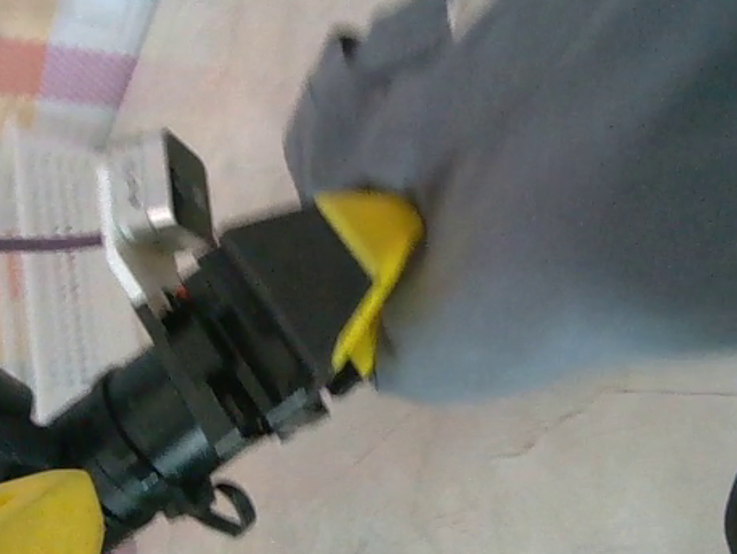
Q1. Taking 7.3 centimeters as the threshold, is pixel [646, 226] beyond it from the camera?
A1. Yep.

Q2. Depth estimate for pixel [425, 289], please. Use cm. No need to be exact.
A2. 23 centimeters.

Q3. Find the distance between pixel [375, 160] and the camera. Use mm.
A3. 273 millimeters.

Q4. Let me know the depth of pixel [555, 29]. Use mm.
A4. 204 millimeters.

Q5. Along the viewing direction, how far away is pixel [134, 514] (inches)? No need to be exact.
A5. 9 inches.

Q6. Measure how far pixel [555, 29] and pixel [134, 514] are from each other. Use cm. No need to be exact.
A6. 22 centimeters.

